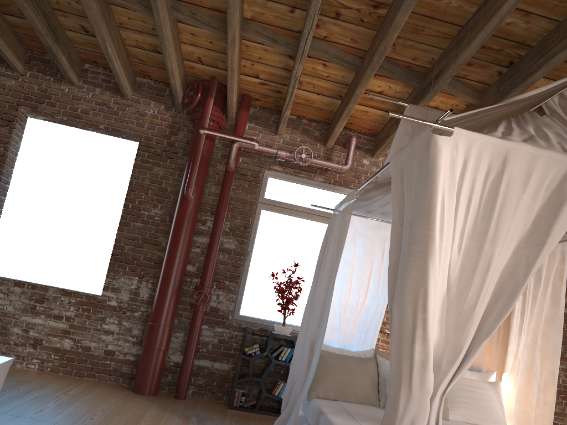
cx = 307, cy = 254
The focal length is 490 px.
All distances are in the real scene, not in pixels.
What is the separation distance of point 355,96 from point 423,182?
2519mm

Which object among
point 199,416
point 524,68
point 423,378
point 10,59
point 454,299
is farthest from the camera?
point 10,59

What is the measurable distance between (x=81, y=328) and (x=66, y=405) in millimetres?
1313

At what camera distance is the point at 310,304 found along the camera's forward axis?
4120 mm

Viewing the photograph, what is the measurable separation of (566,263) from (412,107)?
1.87m

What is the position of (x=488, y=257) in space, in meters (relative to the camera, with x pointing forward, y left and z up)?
(2.19, -0.81, -0.01)

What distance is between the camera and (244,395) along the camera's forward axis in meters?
5.13

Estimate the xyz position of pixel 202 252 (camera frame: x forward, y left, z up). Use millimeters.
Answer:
(5473, 1176, 30)

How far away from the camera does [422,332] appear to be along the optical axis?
6.91ft

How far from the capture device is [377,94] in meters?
4.94

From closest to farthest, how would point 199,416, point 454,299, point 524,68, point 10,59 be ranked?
point 454,299 < point 524,68 < point 199,416 < point 10,59

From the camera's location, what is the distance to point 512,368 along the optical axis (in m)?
4.39

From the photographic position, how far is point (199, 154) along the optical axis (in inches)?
201

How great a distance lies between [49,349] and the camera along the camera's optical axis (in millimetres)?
5147

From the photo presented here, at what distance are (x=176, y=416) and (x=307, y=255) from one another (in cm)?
230

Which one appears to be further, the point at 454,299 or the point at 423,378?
the point at 454,299

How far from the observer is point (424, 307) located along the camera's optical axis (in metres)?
2.11

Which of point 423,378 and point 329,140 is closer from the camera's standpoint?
point 423,378

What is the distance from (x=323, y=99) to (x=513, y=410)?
3581mm

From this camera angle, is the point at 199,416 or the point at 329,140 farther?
the point at 329,140

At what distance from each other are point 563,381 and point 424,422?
481 centimetres

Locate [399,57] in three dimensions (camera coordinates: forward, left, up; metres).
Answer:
(4.26, -0.79, 1.72)

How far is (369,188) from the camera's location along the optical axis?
3.85m
